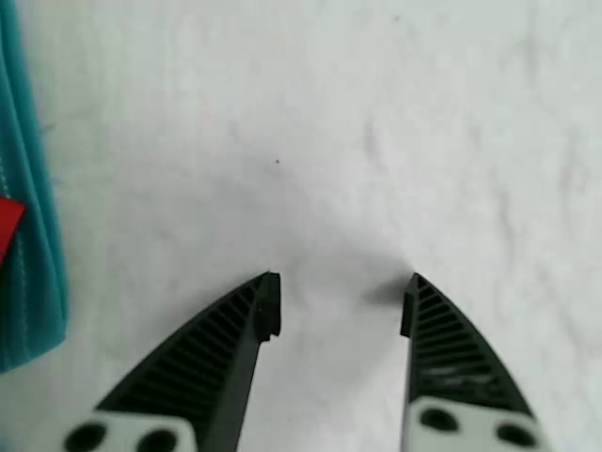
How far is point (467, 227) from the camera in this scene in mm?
136

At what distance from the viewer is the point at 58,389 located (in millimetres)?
142

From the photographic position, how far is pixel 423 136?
13.2 cm

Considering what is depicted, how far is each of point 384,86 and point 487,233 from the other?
5.7cm

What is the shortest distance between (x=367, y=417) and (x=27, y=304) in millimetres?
117

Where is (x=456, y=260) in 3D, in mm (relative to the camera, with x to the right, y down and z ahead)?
(51, 11, 138)

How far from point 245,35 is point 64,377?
12.5cm

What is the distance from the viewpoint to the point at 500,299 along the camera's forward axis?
0.140m

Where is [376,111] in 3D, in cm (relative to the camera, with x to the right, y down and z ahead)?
(2.3, -3.5, 13.1)

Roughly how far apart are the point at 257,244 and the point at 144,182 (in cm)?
4.1

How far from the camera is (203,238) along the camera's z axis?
137 mm

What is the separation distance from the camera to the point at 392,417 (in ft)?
0.478

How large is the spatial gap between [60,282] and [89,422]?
0.244 ft

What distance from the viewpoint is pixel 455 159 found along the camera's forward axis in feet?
0.437

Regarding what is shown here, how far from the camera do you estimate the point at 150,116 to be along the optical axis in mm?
132

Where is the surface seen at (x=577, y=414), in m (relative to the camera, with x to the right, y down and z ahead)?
(0.094, 0.064, 0.144)

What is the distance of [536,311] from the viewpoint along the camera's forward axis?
0.140m

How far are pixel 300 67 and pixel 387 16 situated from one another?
2.9 cm
